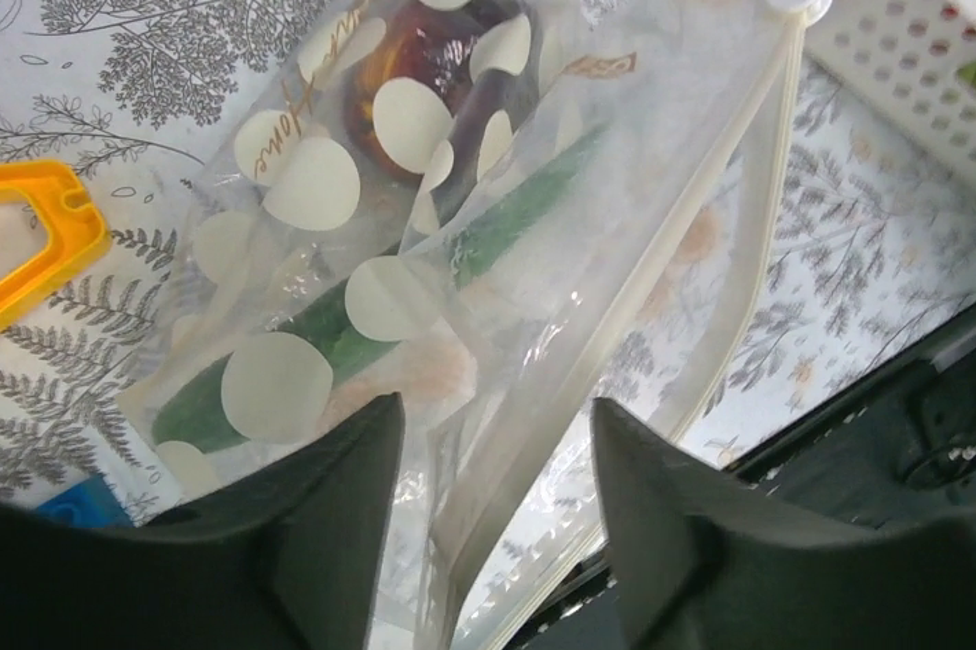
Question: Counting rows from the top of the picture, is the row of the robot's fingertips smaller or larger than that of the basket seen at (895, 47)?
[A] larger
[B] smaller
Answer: [A] larger

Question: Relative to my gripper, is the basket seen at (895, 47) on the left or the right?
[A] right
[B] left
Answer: [A] right

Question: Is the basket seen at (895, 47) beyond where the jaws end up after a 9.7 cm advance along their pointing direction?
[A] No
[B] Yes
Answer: [B] Yes

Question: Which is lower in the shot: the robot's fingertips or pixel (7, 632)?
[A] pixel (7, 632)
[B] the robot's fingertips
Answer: [A] pixel (7, 632)

